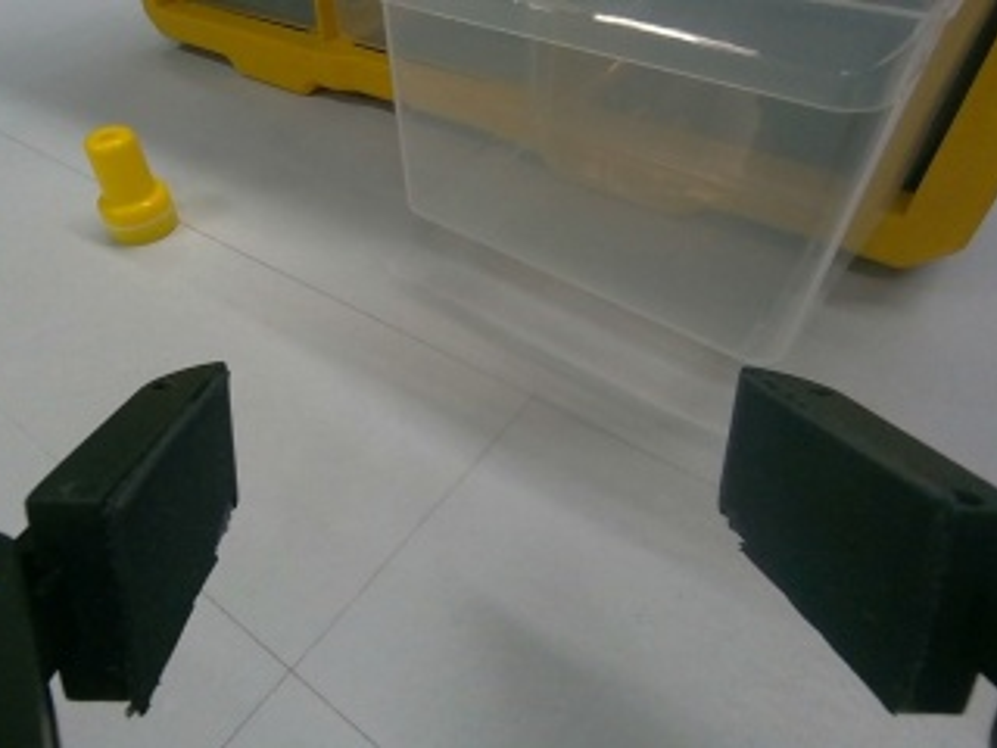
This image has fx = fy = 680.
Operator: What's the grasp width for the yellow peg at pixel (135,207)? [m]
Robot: Around 0.020 metres across.
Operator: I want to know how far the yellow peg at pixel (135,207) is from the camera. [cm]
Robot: Close to 24.1 centimetres.
